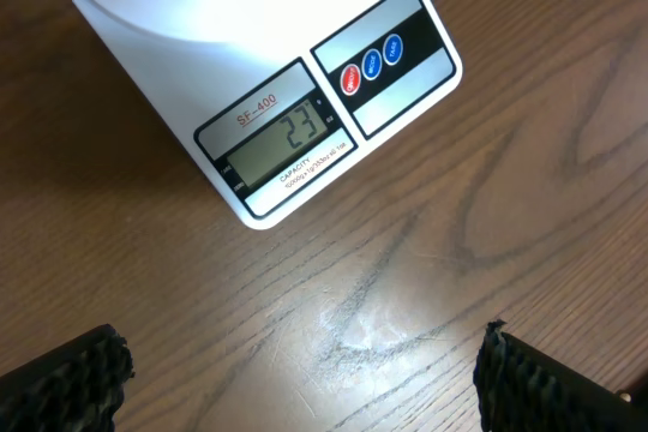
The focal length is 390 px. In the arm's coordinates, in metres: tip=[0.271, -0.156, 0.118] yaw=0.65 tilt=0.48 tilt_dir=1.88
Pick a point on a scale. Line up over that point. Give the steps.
Scale: pixel (285, 83)
Going straight down, the gripper lands at: (264, 273)
Error right in the picture: about 0.007 m
Error up in the picture: about 0.100 m
Picture right, in the arm's axes = (cos(yaw), sin(yaw)) = (cos(0.65), sin(0.65)) = (0.796, 0.605)
Picture up, in the arm's axes = (-sin(yaw), cos(yaw)) = (-0.605, 0.796)
Move = error right * picture right + error up * picture up = 0.007 * (0.796, 0.605) + 0.100 * (-0.605, 0.796) = (-0.055, 0.084) m
Goal = tip + move = (0.271, -0.156) + (-0.055, 0.084) = (0.216, -0.072) m
Length of the move = sqrt((-0.055)^2 + 0.084^2) = 0.100 m
Lined up already (within 0.02 m)? 0.100 >= 0.02, so no
